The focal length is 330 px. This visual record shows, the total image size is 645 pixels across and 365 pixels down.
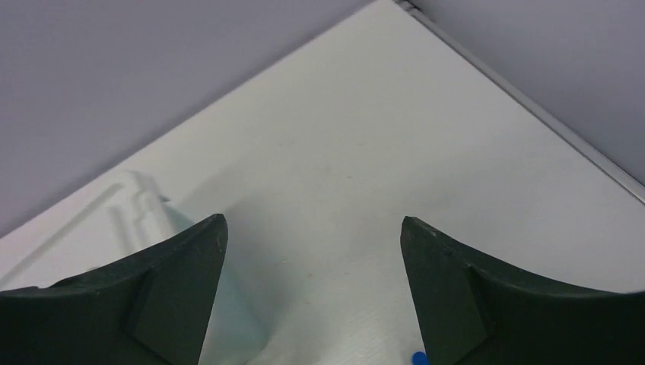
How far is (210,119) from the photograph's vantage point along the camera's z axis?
0.55 m

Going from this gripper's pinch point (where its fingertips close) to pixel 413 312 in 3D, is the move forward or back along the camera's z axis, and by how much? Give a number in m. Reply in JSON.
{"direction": "forward", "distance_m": 0.171}

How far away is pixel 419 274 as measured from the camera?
12.6 centimetres

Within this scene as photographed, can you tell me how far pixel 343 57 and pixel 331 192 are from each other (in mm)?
232

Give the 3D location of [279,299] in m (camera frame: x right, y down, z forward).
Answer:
(-0.046, 0.132, 0.371)

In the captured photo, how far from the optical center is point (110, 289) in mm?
68

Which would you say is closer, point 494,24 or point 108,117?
point 494,24

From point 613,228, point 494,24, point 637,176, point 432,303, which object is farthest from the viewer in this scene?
point 494,24

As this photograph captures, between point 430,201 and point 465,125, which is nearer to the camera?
point 430,201

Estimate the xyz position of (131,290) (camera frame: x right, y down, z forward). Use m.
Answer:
(-0.043, 0.025, 0.075)

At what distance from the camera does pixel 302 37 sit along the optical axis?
0.56 metres

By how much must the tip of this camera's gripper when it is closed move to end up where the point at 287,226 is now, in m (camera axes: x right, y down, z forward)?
(-0.037, 0.038, 0.261)

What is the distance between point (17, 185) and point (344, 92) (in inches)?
22.18

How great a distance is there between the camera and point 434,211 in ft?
1.18

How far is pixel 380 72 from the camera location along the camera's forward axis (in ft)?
1.56

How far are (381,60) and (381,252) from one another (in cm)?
28.6

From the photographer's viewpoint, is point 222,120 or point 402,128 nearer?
point 402,128

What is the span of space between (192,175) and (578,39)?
19.77 inches

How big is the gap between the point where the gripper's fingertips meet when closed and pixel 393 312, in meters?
0.22

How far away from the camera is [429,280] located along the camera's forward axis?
11.5cm

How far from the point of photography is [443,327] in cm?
10.3

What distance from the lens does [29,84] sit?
0.44 meters

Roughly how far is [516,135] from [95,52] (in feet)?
1.79

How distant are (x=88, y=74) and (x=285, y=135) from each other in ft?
0.96

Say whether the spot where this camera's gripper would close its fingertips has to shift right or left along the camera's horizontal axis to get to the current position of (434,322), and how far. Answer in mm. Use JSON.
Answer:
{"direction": "right", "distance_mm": 41}

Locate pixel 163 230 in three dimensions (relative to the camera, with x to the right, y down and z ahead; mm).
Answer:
(-134, 42, 282)

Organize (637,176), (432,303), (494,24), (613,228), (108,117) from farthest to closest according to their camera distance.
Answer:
(108,117) → (494,24) → (637,176) → (613,228) → (432,303)
